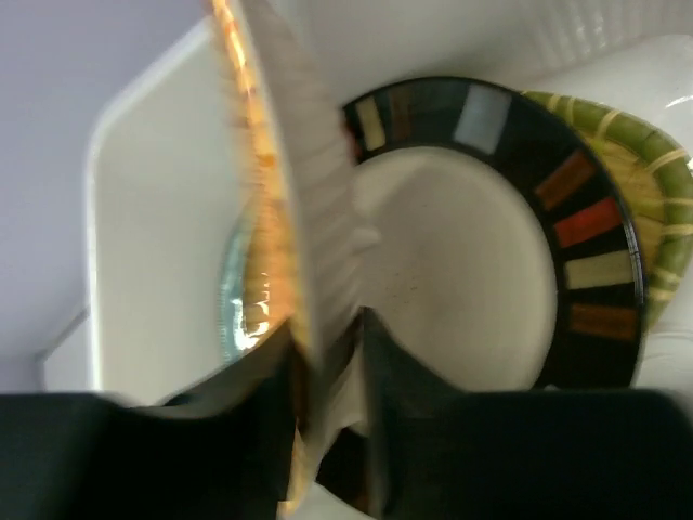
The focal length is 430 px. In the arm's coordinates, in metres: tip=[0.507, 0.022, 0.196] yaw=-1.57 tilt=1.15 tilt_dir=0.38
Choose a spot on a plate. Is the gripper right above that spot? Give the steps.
Plate: pixel (439, 221)
Where the gripper would land: (450, 318)
Offset right in the picture ≈ -0.003 m
Offset up in the picture ≈ 0.051 m
Picture right, in the arm's axes = (cos(yaw), sin(yaw)) = (cos(-1.57), sin(-1.57)) = (0.001, -1.000)
Picture up, in the arm's axes = (-sin(yaw), cos(yaw)) = (1.000, 0.001)
Move = offset right × picture right + offset up × picture up = -0.003 × (0.001, -1.000) + 0.051 × (1.000, 0.001) = (0.051, 0.003) m
Target = tip + move = (0.507, 0.022) + (0.051, 0.003) = (0.558, 0.025) m
Length of the move = √(0.051² + 0.003²) = 0.051 m
Lined up (within 0.02 m)? 0.051 ≥ 0.02, so no
